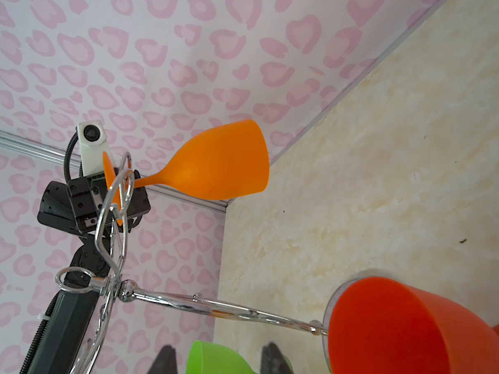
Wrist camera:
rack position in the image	column 185, row 302
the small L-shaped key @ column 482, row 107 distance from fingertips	can't see any small L-shaped key
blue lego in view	no
